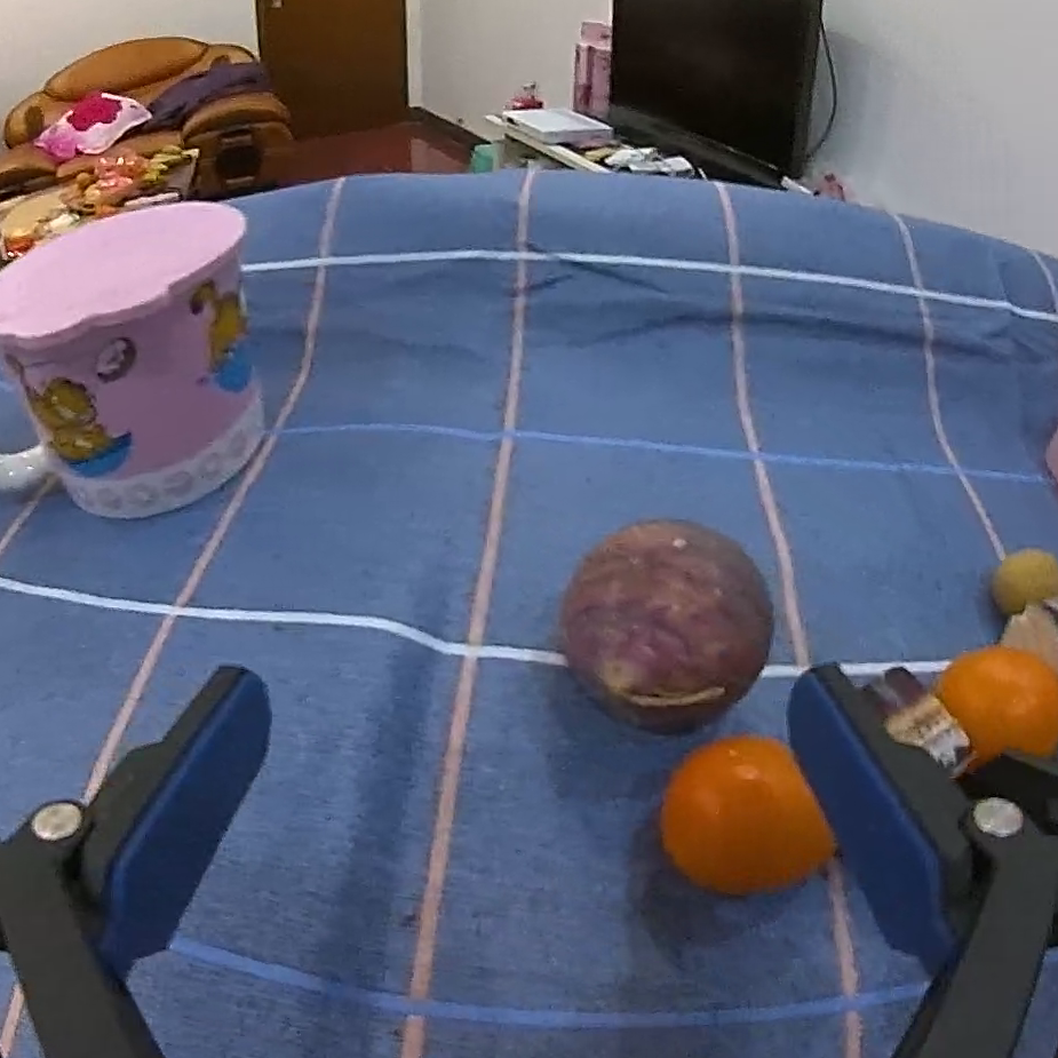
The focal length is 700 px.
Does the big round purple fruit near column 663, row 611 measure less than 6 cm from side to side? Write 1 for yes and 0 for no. 1
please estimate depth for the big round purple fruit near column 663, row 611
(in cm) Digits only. 14.2
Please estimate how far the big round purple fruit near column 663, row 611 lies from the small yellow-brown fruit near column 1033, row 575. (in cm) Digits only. 13.6
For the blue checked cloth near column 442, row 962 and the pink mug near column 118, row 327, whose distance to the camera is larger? pink mug
